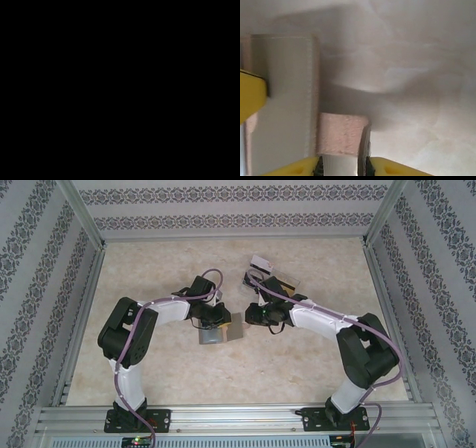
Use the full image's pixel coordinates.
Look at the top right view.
Q: Tell me the sideways distance I'd have to cover to line up with the tan strap seen at (341,135). Answer in mm. Roughly is fine.
A: left: 1 mm
Q: what is distance of the tan strap seen at (341,135) to the camera
Answer in mm. Roughly is fine.
A: 140 mm
